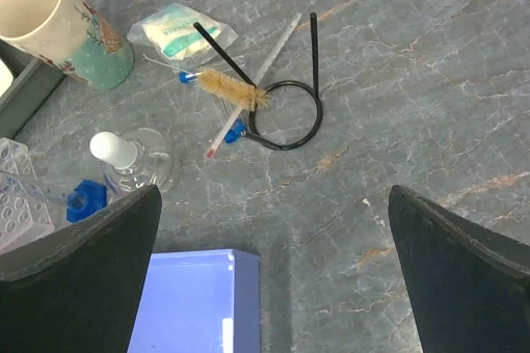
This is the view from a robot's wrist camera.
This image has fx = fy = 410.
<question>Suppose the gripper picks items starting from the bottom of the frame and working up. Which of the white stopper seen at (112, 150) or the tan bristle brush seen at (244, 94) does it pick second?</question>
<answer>The tan bristle brush</answer>
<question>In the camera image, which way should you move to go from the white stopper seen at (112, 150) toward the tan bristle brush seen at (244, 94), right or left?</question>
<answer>Right</answer>
